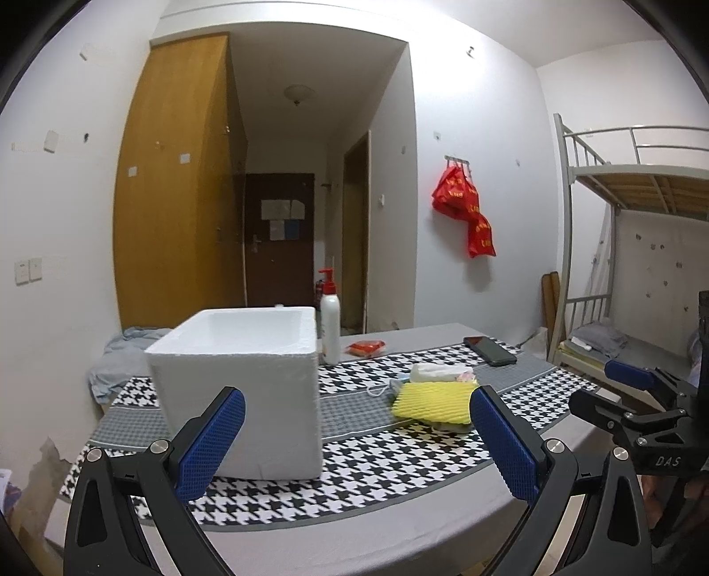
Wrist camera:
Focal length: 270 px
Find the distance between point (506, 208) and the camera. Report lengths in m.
1.73
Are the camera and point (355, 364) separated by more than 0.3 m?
yes
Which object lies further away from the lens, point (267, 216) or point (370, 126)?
point (267, 216)
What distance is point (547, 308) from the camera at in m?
2.01
